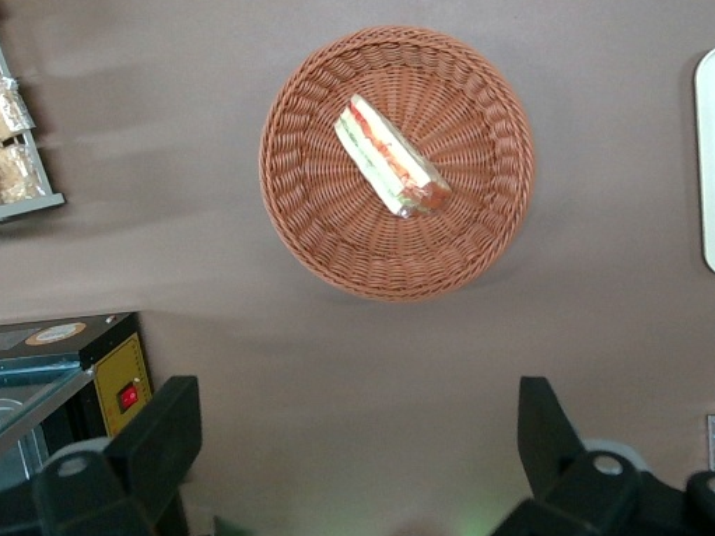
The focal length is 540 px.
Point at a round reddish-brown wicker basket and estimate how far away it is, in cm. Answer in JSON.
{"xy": [316, 217], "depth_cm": 63.6}
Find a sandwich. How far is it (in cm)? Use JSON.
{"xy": [388, 154], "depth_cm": 54.3}
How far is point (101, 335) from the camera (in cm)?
60.0
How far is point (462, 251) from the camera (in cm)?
61.1
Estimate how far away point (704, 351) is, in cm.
65.4
